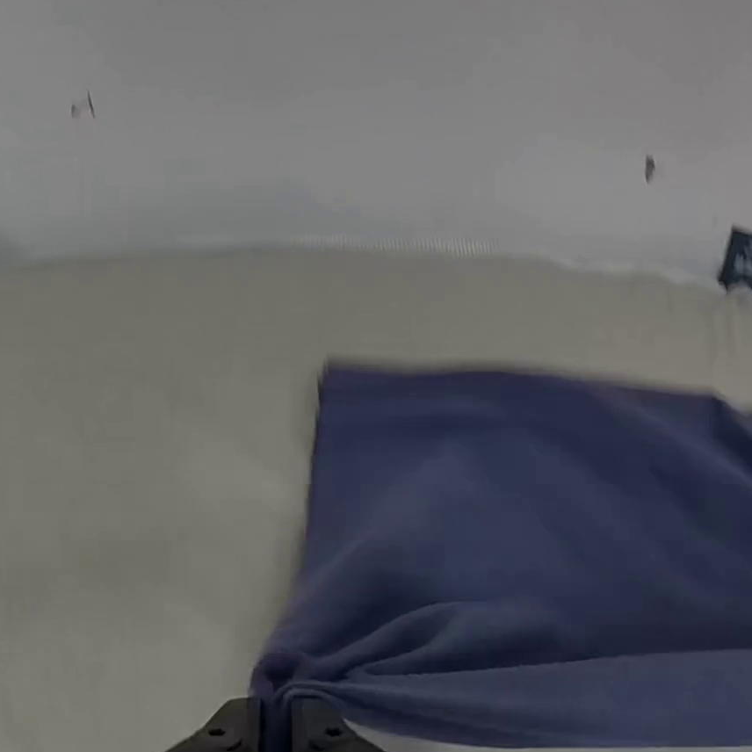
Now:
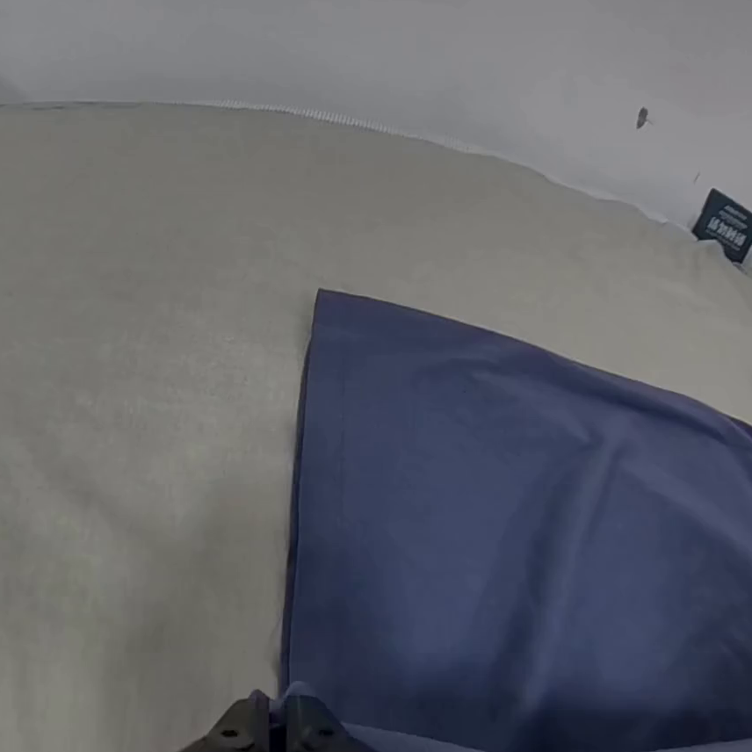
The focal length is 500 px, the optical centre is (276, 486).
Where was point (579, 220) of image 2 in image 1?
[597, 323]
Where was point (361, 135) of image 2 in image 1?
[353, 262]
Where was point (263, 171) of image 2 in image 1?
[245, 346]
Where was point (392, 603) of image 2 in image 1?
out of view
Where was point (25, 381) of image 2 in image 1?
[4, 683]
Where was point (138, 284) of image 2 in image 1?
[107, 548]
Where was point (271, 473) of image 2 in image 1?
out of view
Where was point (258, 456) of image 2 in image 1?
out of view
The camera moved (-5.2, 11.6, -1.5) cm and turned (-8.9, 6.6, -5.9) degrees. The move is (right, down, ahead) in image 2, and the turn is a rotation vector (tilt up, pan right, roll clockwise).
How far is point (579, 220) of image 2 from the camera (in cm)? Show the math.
Match in image 1: (597, 323)
Lens distortion: too large to triangulate
Depth by eye ≈ 51.9 cm
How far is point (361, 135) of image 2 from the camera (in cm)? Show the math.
Match in image 1: (353, 262)
Lens distortion: too large to triangulate
Depth by eye ≈ 59.7 cm
